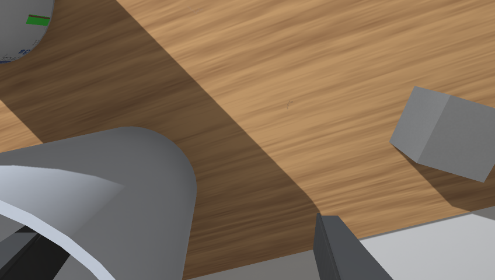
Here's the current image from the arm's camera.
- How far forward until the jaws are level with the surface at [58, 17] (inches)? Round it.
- Looks like 3 inches.
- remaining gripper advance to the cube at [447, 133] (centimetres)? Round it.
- Something like 4 centimetres.
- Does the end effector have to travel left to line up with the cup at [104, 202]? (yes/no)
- yes
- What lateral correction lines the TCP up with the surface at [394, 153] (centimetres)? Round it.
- Approximately 8 centimetres right.
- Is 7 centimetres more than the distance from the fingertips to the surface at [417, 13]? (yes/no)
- no
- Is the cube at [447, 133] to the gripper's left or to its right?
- Right.
